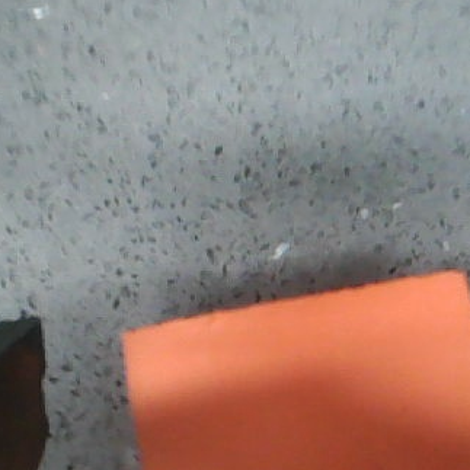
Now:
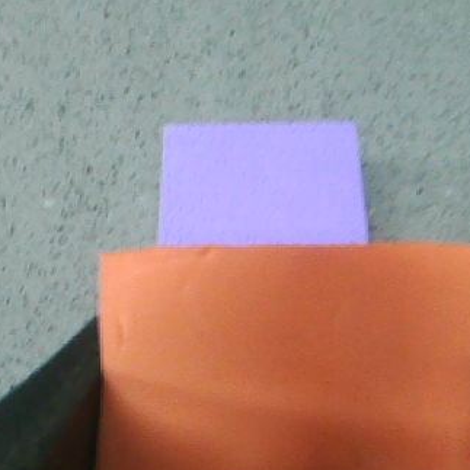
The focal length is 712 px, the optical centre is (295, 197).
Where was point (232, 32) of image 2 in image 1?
out of view
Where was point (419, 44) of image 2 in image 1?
out of view
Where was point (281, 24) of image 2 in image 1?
out of view
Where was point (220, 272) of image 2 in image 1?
moved
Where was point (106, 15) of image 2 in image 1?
out of view
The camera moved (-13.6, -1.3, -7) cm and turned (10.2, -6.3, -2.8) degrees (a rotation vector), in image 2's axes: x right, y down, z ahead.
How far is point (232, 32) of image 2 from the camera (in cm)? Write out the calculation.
Same point in image 1: out of view, so can't triangulate
Estimated depth ≈ 31.5 cm
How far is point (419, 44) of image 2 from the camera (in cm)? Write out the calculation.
Same point in image 1: out of view, so can't triangulate
Estimated depth ≈ 31.4 cm
